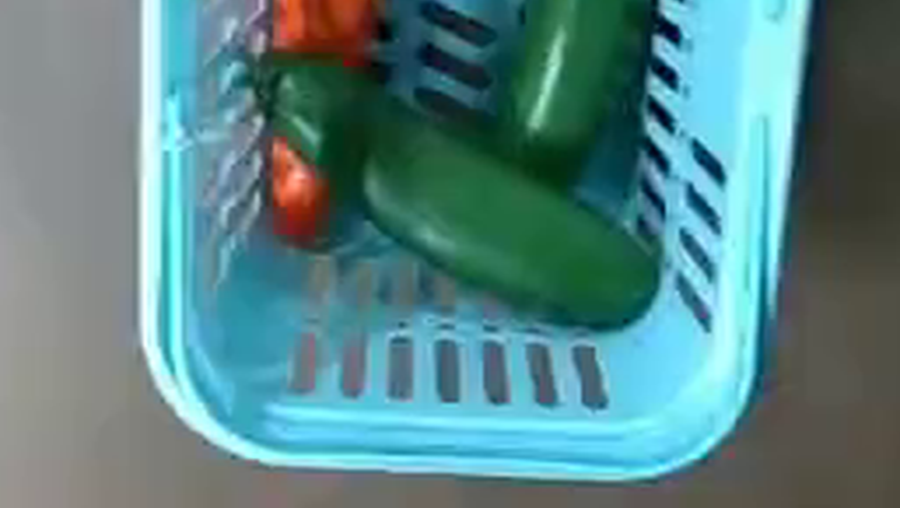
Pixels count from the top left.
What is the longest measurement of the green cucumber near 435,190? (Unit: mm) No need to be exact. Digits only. 167
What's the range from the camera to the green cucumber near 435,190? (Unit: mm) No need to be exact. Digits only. 503
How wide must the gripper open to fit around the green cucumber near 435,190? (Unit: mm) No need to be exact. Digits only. 46
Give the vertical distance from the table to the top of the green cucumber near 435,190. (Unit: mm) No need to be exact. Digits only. 82
